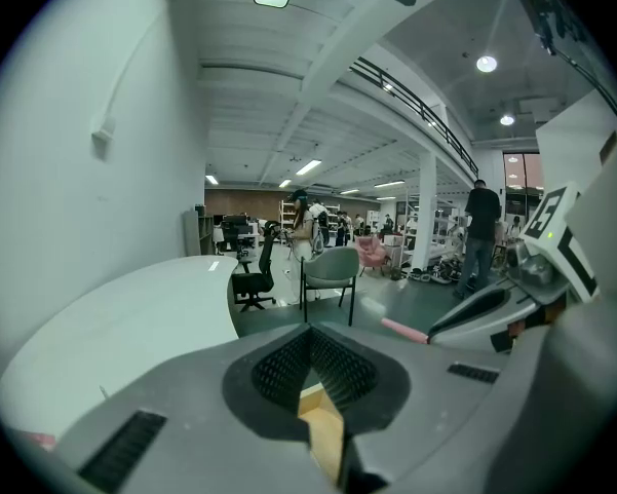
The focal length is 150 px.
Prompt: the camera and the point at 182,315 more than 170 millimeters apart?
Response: yes

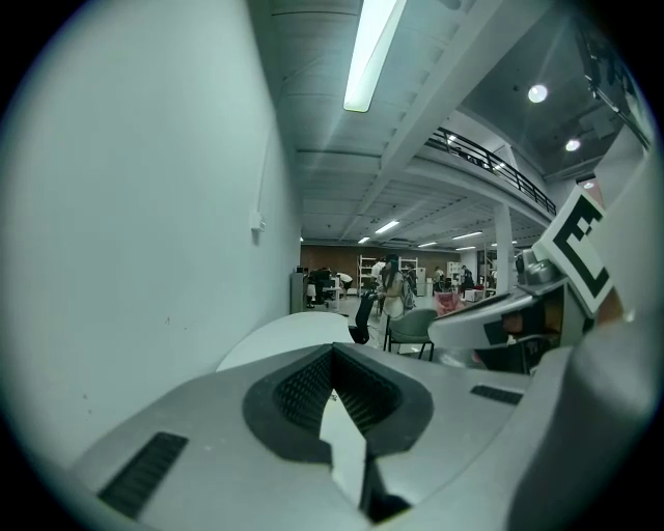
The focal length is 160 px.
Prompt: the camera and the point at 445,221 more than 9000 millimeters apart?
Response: no

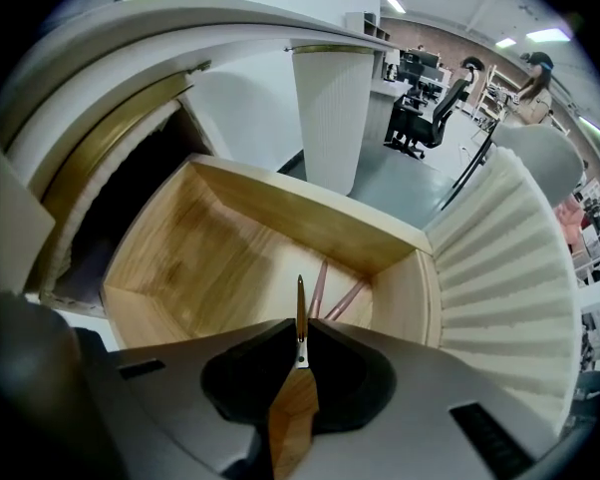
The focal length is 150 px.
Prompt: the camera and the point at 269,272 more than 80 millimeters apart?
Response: yes

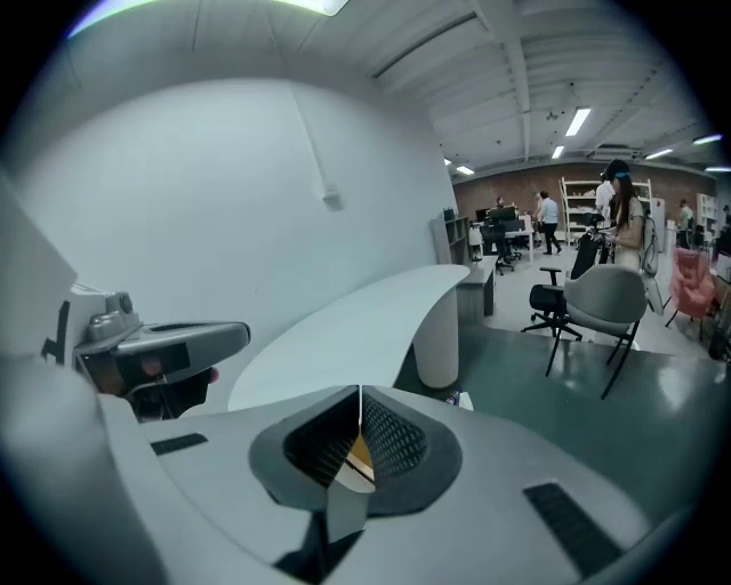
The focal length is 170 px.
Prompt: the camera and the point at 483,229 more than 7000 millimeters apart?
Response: no

